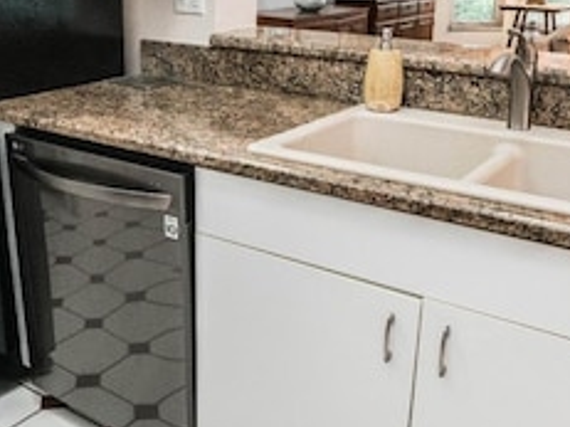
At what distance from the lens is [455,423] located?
1.35 meters

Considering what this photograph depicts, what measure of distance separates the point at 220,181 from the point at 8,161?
0.66 meters

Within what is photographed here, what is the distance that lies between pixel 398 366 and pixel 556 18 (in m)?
6.55

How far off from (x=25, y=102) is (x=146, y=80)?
429 mm

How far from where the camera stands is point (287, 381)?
1.55m

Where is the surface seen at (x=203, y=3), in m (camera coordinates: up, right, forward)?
(0.60, -0.23, 2.06)

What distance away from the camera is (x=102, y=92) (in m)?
1.99

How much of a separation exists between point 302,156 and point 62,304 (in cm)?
81

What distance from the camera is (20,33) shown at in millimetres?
1863

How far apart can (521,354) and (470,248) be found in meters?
0.19

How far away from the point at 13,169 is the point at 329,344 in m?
0.92

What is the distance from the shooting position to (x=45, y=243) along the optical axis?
71.7 inches

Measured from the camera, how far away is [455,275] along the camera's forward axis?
1.27 meters

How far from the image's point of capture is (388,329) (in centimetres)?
136

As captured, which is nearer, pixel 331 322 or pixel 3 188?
pixel 331 322

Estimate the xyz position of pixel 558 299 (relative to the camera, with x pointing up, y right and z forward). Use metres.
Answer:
(-0.13, 0.43, 1.18)

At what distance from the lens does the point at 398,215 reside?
1298 millimetres

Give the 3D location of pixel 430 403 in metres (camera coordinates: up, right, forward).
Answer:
(-0.34, 0.26, 1.36)

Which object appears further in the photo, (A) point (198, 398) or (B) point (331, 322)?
(A) point (198, 398)

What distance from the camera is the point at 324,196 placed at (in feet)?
4.47
